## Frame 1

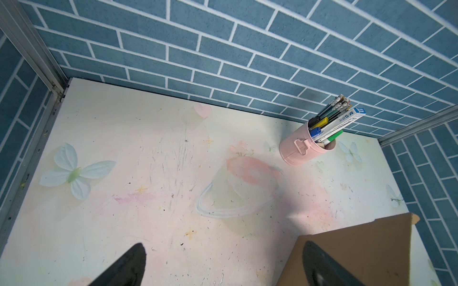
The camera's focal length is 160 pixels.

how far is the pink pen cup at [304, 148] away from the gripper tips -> The fingertips are 41.1 cm from the pink pen cup at [304, 148].
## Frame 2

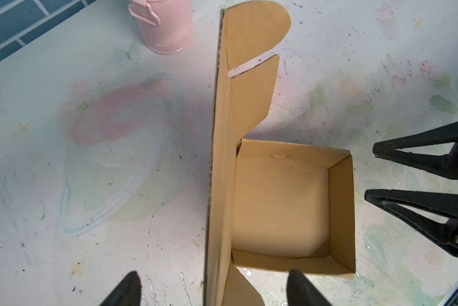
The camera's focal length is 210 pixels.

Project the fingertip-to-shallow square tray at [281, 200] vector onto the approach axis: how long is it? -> Looks like 20.5 cm.
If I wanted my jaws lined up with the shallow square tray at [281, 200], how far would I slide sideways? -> Estimate: 11.1 cm right.
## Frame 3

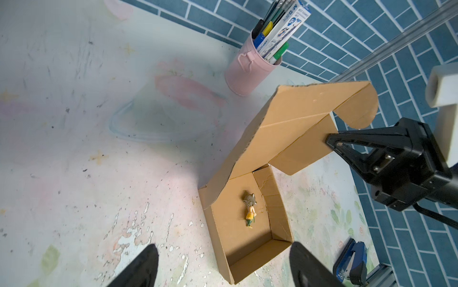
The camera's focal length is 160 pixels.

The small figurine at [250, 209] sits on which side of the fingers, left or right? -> right
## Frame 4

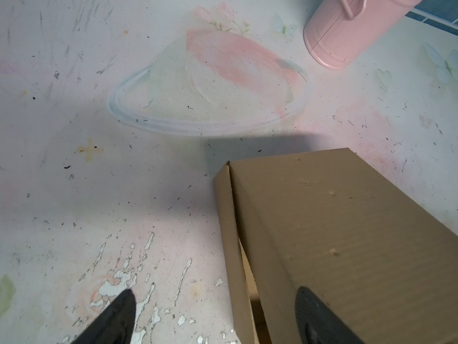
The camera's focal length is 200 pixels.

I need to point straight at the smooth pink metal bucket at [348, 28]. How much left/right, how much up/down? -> It needs 18.2 cm right and 13.4 cm up.
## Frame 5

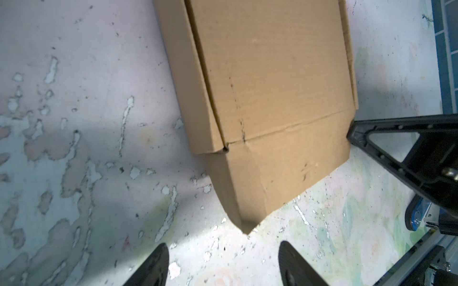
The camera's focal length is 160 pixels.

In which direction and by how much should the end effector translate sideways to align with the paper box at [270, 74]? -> Just about 3.2 cm right.
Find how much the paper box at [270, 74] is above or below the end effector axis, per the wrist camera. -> Roughly 8.5 cm up.
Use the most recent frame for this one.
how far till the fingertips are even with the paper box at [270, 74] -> Approx. 5.4 cm.
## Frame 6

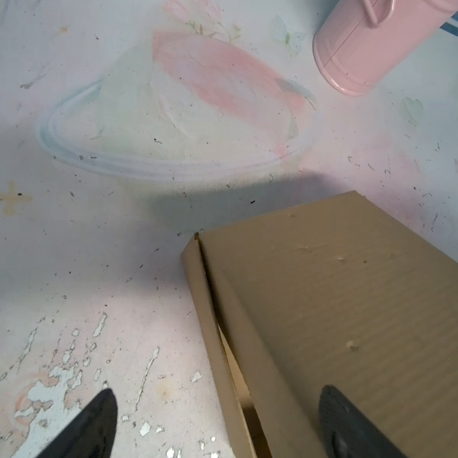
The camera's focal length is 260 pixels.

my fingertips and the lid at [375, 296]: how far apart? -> It measures 10.2 cm.
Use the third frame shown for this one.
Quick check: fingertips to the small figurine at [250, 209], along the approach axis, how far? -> About 20.6 cm, forward only.
